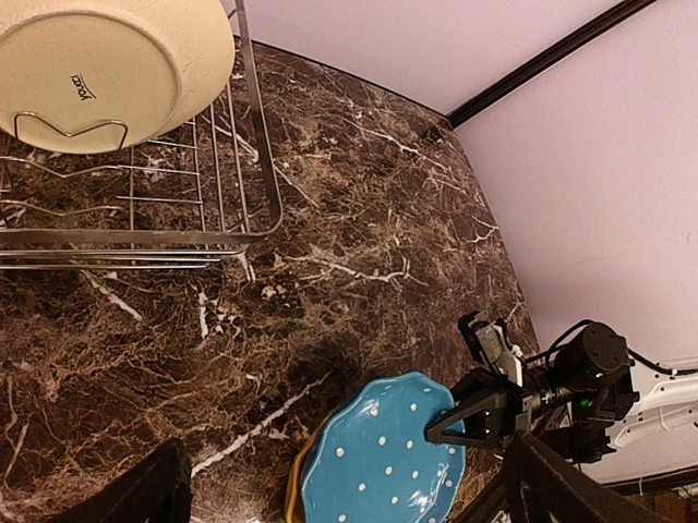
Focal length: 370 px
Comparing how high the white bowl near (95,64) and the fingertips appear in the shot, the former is higher.
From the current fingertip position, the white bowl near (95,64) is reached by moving 14.1 centimetres left, 12.4 centimetres up and 12.7 centimetres forward.
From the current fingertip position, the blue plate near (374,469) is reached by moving 2.8 centimetres right, 20.3 centimetres down and 13.7 centimetres forward.
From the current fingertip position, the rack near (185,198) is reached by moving 14.6 centimetres left, 1.0 centimetres up and 25.5 centimetres forward.
